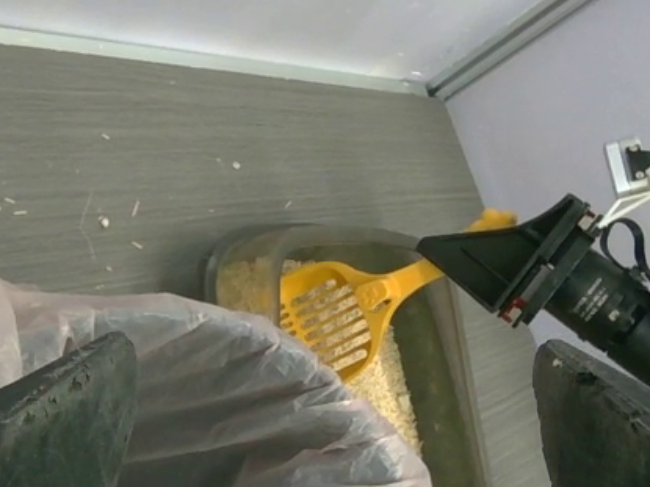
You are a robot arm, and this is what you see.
Q1. What's the as-the-crow-flies distance from the surface at 295,375 to the surface at 512,479? Give it in cm.
A1. Approximately 55.3 cm

Q2. Which one is less deep in the scene, the surface at 28,187 or the surface at 514,74?
A2. The surface at 28,187

Q3. Guess how far the surface at 509,367 is from the lens. Give it in cm.
A3. Approximately 81.4 cm

Q4. the depth at the surface at 512,479? Give it in cm.
A4. Approximately 73.7 cm

Q5. Determine whether the surface at 295,375 is located at a distance greater than 10 cm from the camera. Write 1 for yes and 0 for no.
A5. 1

Q6. Between the surface at 509,367 and the surface at 514,74, how far is it? Give it in cm.
A6. Approximately 38.6 cm

